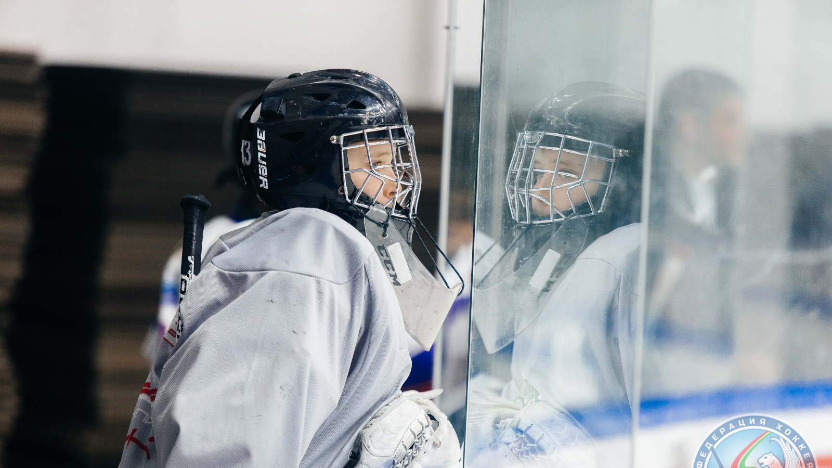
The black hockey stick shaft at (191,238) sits 1.2 m from the camera.
